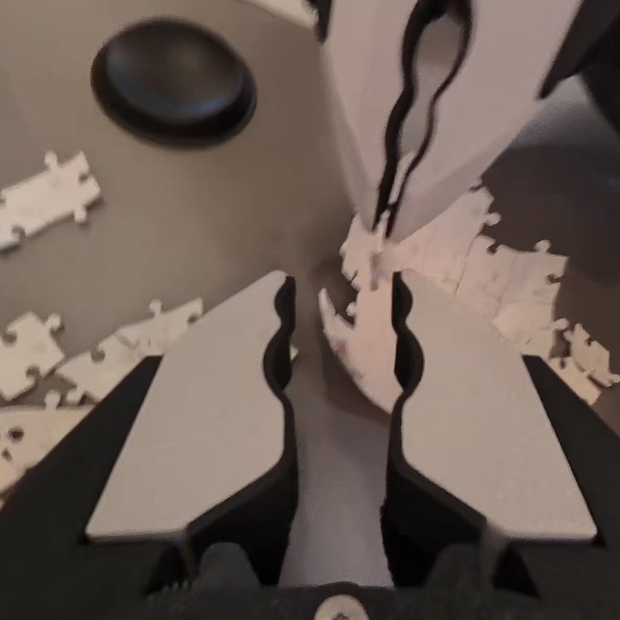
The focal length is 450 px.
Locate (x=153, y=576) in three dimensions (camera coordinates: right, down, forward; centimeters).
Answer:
(-1.9, 3.4, 5.9)

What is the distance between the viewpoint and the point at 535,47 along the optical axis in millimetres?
108

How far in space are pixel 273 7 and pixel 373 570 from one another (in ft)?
1.151

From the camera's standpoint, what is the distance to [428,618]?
49 mm

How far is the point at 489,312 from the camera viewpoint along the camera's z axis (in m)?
0.252

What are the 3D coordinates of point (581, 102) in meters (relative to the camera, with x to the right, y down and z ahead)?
(0.227, -0.171, 0.355)

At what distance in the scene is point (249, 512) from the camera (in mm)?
68

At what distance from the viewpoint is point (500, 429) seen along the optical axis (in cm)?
7.4

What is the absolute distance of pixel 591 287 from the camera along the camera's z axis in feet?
0.958

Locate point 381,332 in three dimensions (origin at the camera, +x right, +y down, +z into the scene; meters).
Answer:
(0.036, 0.011, 0.217)

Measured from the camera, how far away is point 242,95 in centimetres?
27.6

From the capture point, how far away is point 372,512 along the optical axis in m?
0.218

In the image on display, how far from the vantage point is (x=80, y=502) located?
0.226 ft
